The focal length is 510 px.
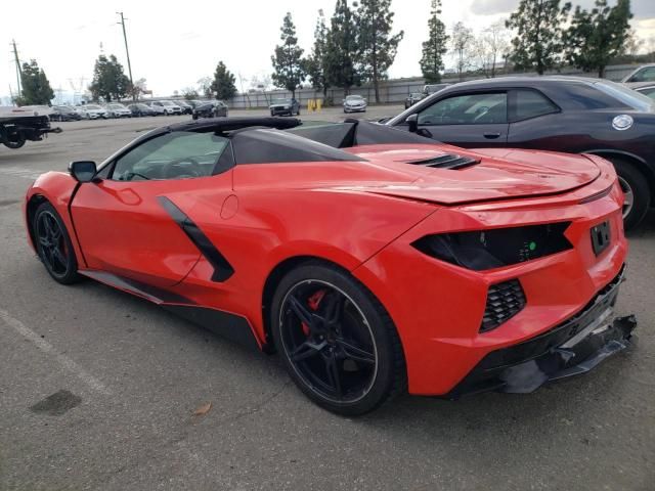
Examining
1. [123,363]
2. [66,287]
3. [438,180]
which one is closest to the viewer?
[438,180]

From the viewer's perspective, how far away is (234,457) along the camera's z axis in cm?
209

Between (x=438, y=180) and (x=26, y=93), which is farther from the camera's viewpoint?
(x=26, y=93)

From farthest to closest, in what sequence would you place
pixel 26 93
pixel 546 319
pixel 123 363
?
pixel 26 93
pixel 123 363
pixel 546 319

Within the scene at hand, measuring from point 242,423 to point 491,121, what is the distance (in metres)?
4.23

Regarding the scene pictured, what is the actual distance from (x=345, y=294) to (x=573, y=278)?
0.88 m

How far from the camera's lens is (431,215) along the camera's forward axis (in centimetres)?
186

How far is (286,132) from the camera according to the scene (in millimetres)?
2895

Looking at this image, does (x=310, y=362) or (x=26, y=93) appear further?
(x=26, y=93)

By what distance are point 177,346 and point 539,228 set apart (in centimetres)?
217

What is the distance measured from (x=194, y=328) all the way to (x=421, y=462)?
6.00 ft

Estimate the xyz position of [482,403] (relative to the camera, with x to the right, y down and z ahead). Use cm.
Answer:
(72, 73, 237)

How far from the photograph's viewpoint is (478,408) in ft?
7.64

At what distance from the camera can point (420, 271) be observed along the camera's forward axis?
1.85 m

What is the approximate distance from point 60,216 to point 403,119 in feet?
12.3

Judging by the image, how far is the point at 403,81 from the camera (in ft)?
179

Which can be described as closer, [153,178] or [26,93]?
[153,178]

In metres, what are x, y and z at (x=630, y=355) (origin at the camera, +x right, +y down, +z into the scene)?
(1.58, 0.57, 2.66)

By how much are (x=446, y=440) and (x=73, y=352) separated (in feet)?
7.33

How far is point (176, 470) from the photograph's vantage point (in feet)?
6.67

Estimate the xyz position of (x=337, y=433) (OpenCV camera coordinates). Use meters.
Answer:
(0.04, 0.81, 2.21)

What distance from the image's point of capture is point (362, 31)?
5244 centimetres

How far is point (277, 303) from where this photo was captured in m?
2.35
